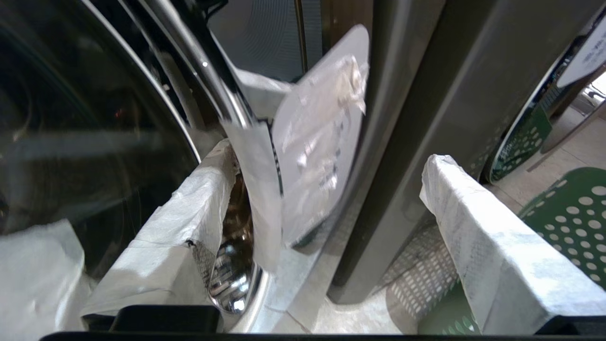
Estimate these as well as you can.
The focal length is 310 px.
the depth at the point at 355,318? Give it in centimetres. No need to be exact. ~65 cm.
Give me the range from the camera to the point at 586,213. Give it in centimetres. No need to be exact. ~55 cm.
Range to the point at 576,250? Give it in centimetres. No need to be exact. ~59 cm.
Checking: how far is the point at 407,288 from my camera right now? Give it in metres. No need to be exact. ~0.65 m.
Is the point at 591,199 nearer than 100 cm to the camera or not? Yes.
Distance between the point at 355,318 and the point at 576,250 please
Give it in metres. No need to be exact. ~0.45 m.
